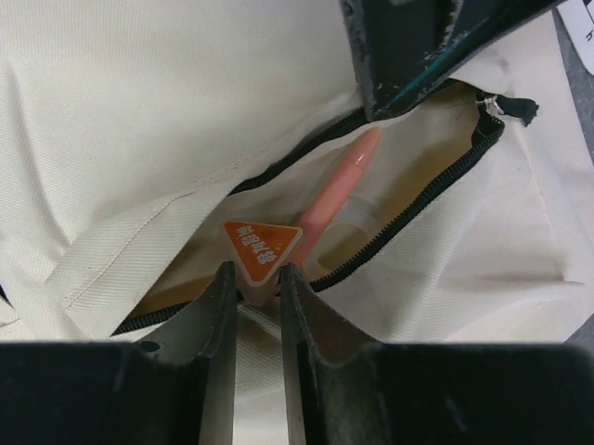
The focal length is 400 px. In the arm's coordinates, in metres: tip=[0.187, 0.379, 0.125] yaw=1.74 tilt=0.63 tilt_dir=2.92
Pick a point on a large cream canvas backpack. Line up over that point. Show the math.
Large cream canvas backpack: at (105, 111)
Where the gripper would land: (260, 268)
Offset right in the picture ≈ -0.052 m
Offset up in the picture ≈ 0.056 m
Picture right, in the arm's axes = (cos(yaw), sin(yaw)) = (cos(1.74), sin(1.74)) = (-0.168, 0.986)
Picture up, in the arm's axes = (-sin(yaw), cos(yaw)) = (-0.986, -0.168)
Move = offset right · picture right + offset up · picture up = -0.052 · (-0.168, 0.986) + 0.056 · (-0.986, -0.168) = (-0.046, -0.061) m
Target = tip + move = (0.187, 0.379) + (-0.046, -0.061) = (0.141, 0.318) m
Length of the move = √((-0.046)² + (-0.061)²) = 0.076 m
Lined up already (within 0.02 m)? 0.076 ≥ 0.02, so no
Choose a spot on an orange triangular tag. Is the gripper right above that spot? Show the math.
Orange triangular tag: at (261, 248)
Where the gripper would land: (260, 268)
Offset right in the picture ≈ 0.002 m
Offset up in the picture ≈ 0.005 m
Picture right, in the arm's axes = (cos(yaw), sin(yaw)) = (cos(1.74), sin(1.74)) = (-0.168, 0.986)
Picture up, in the arm's axes = (-sin(yaw), cos(yaw)) = (-0.986, -0.168)
Move = offset right · picture right + offset up · picture up = 0.002 · (-0.168, 0.986) + 0.005 · (-0.986, -0.168) = (-0.005, 0.001) m
Target = tip + move = (0.187, 0.379) + (-0.005, 0.001) = (0.182, 0.380) m
Length of the move = √((-0.005)² + 0.001²) = 0.005 m
Lined up (within 0.02 m)? 0.005 < 0.02, so yes
